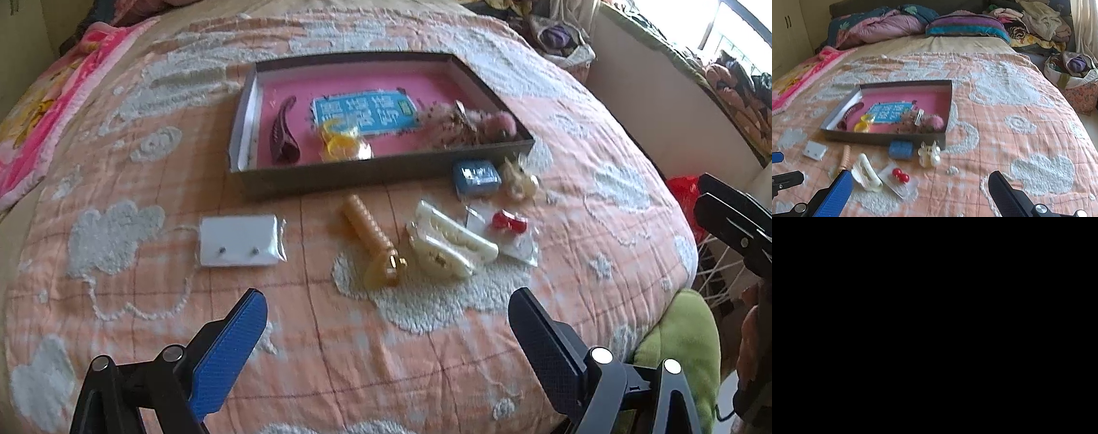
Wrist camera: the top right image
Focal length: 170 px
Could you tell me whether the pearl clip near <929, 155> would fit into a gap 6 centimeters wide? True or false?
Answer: true
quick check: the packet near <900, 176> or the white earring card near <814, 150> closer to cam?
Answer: The packet is nearer.
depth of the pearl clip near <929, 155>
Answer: Roughly 28.6 centimeters.
